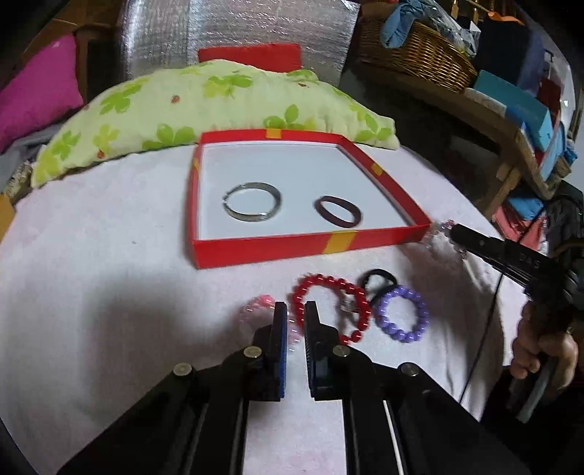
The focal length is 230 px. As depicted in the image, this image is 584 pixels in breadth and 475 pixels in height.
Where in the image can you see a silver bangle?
[252, 206]

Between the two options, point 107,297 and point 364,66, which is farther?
point 364,66

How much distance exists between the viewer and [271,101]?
0.357m

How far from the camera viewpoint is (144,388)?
10.5 centimetres

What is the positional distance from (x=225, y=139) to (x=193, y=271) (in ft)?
0.863

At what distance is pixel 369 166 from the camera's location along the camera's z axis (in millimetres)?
337

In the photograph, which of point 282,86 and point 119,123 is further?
point 282,86

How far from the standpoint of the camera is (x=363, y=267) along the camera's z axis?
0.208 meters

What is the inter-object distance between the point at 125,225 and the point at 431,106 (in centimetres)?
116.1

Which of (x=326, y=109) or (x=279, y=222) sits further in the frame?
(x=326, y=109)

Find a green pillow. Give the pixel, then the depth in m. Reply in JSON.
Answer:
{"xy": [204, 106], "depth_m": 0.317}

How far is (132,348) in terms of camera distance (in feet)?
0.396

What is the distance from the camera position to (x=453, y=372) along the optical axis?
0.143m

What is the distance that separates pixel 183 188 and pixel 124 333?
0.626 feet

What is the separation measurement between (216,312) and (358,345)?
111 millimetres

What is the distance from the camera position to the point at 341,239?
0.650 feet

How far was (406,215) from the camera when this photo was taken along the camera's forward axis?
0.276 meters

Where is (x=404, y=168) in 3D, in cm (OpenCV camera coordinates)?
(25.9, -18.7, 44.1)

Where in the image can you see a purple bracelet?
[402, 314]

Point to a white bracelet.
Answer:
(440, 238)

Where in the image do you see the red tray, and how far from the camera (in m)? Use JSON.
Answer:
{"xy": [256, 249], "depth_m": 0.177}

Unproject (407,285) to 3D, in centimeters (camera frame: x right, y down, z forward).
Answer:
(11.6, 3.5, 20.0)

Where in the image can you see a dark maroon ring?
(338,211)
